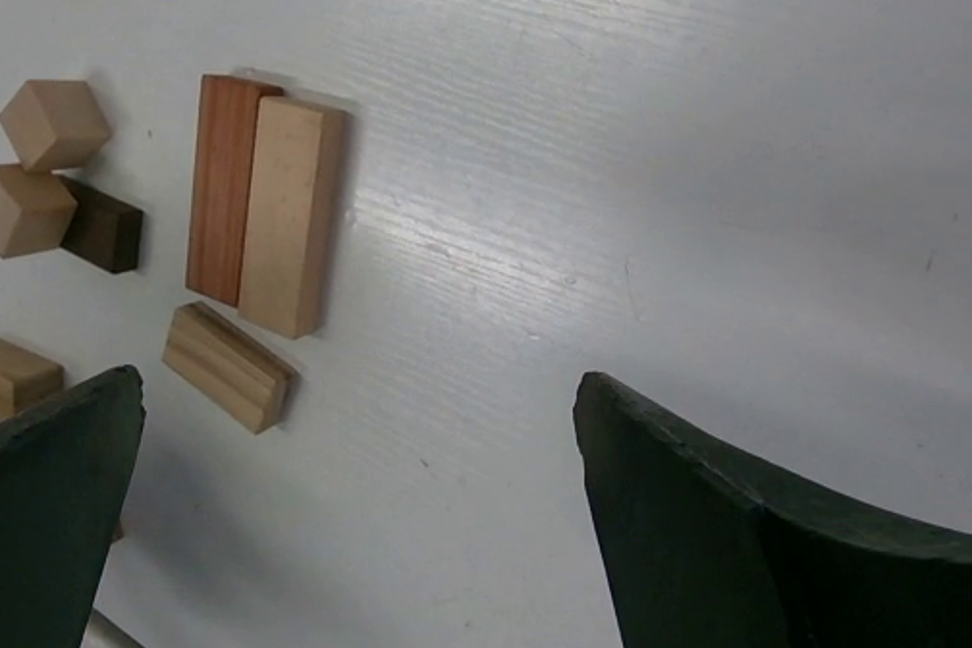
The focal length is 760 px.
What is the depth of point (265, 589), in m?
0.358
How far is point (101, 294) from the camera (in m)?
0.372
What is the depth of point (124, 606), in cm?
42.0
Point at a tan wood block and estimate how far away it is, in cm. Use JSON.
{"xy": [216, 357], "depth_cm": 32.0}
